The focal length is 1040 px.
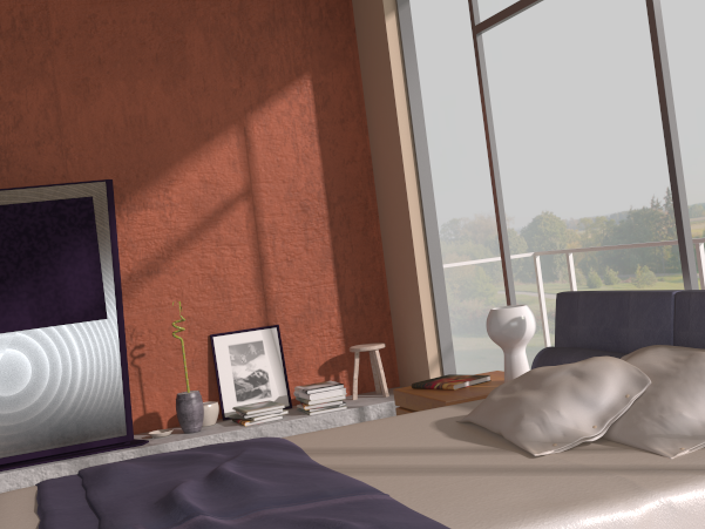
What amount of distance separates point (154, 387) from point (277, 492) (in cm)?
394

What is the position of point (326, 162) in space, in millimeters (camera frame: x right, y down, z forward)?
(-176, -703, 7151)

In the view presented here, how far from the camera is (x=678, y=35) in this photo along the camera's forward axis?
22.0 m

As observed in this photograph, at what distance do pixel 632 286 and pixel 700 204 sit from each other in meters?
2.32

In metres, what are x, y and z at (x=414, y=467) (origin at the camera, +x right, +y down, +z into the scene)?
(0.19, 0.61, 3.17)

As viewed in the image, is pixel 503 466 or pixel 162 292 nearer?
pixel 503 466

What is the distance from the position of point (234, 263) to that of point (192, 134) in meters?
0.89

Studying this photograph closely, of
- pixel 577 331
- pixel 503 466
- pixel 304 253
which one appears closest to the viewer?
pixel 503 466

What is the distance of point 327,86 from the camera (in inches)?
282

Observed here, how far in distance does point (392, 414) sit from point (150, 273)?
1785 millimetres

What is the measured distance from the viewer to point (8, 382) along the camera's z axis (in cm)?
604

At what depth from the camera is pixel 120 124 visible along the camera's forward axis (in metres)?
6.72

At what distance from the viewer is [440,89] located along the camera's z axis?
78.8 feet

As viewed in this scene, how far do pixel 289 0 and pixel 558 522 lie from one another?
5336 mm

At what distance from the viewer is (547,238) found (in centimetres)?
2331

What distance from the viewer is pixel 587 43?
74.6 ft

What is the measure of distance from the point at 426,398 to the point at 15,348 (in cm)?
267

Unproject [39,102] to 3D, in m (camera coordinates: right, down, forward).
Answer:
(-1.95, -1.01, 6.57)

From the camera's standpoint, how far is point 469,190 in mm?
23895

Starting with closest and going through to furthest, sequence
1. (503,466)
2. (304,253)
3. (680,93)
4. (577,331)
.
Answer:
(503,466) < (577,331) < (304,253) < (680,93)

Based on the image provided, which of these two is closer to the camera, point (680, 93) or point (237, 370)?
point (237, 370)

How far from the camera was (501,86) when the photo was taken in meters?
23.5

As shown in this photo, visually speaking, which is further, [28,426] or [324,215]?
[324,215]
